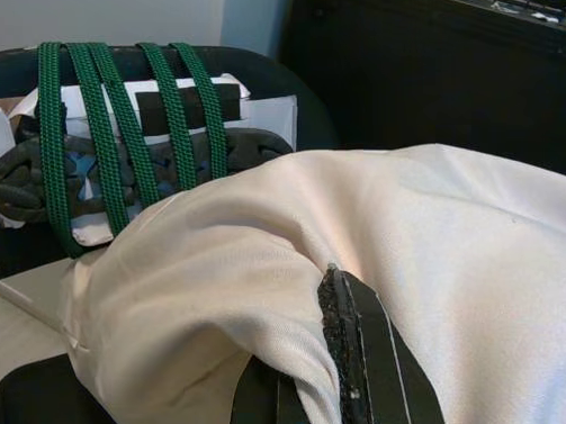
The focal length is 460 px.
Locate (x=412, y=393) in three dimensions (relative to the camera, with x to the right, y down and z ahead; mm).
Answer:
(20, 28, 70)

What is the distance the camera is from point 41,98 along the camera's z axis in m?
0.327

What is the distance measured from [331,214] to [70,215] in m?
0.279

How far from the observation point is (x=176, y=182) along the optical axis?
385 millimetres

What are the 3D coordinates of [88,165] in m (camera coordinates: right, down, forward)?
(-0.153, -0.036, 0.347)

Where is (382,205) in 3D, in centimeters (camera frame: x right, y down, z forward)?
(2.8, -0.2, 12.9)

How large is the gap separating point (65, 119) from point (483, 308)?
328 millimetres

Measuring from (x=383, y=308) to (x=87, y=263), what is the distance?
32.9 cm

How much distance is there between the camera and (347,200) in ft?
0.445

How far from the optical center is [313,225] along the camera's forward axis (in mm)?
125

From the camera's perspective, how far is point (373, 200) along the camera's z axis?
0.132m

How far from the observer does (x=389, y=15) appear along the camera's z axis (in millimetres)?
520

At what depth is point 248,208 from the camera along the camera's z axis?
13.5cm

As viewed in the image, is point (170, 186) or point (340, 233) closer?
point (340, 233)

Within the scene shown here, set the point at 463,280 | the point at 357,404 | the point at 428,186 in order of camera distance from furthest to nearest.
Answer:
the point at 428,186
the point at 463,280
the point at 357,404

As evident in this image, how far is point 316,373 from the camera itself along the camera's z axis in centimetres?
7.1

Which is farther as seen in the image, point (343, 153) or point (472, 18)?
point (472, 18)

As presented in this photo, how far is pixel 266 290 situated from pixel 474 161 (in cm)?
11.5

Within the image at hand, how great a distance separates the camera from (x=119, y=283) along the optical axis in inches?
6.36

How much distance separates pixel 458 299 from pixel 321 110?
0.402 metres

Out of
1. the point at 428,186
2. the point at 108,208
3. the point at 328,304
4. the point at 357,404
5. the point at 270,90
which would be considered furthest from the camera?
the point at 270,90
